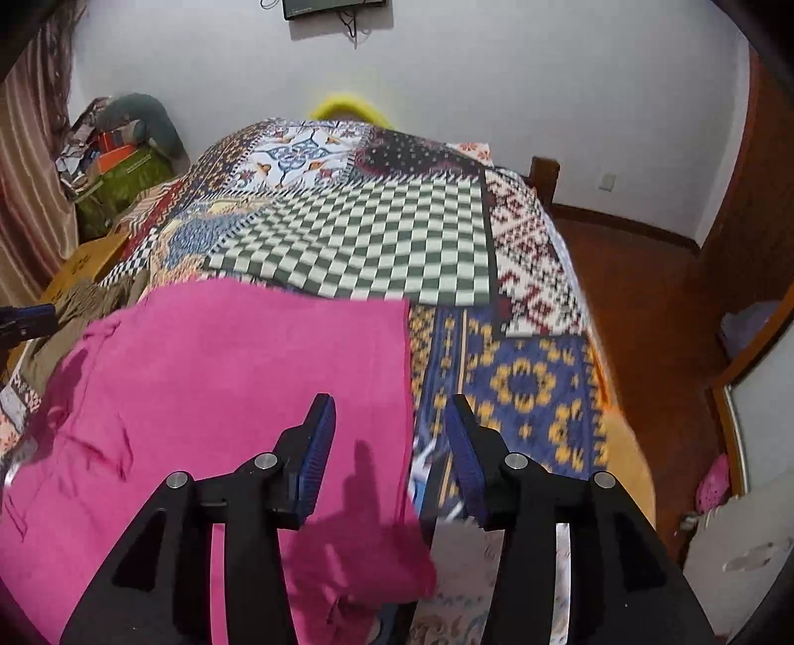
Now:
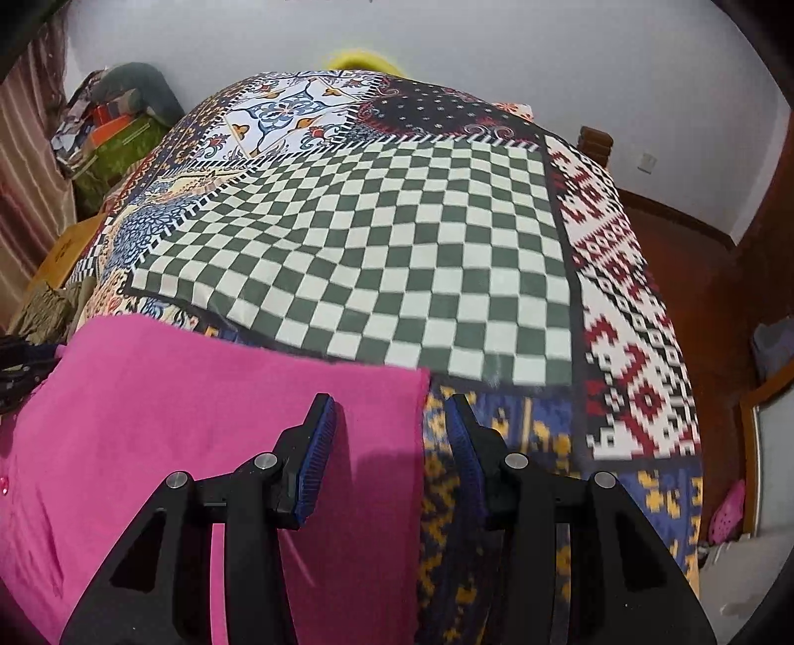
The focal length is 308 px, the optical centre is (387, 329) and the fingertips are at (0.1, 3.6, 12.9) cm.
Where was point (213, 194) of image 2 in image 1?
[257, 213]
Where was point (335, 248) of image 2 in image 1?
[349, 247]
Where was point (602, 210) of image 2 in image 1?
[521, 214]
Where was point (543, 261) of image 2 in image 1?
[472, 245]
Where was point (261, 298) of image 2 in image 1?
[307, 272]
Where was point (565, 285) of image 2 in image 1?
[486, 257]
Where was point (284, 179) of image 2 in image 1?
[307, 206]
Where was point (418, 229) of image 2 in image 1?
[399, 234]
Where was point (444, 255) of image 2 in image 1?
[415, 247]
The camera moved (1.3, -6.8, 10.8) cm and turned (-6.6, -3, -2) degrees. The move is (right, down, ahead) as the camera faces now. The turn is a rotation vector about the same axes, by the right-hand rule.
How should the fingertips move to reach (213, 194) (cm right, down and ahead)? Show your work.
Same point in image 1: (257, 213)
Lens distortion: too large to triangulate
Depth by eye ≈ 21.5 cm
Right of the camera ≈ -15.0 cm
Down from the camera ≈ -11.6 cm
From the fingertips = (right, down, depth) − fingertips = (-15.0, -11.6, 21.5) − (0.1, 3.6, 12.9) = (-15.1, -15.2, 8.6) cm
Would the fingertips close on that exact spot? no
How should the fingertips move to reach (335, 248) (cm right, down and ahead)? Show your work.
Same point in image 1: (349, 247)
Lens distortion: small
Without the rotation = (349, 247) rotated by (6.6, 3, 2) degrees = (368, 207)
Parallax in y = 207 − 248 = -41 px
Pixels from centre = 207 − 329 = -122 px
Depth = (focal length × move down − pixels from centre × move ahead) / parallax = (308 × (-6.8) − (-122) × 10.8) / (-41) = (-2094.4 − (-1317.6)) / (-41) = -776.8 / (-41) = 18.9 cm
Right of the camera ≈ -3.3 cm
Down from the camera ≈ -5.1 cm
From the fingertips = (right, down, depth) − fingertips = (-3.3, -5.1, 18.9) − (0.1, 3.6, 12.9) = (-3.4, -8.7, 6.0) cm
Would the fingertips close on that exact spot? no
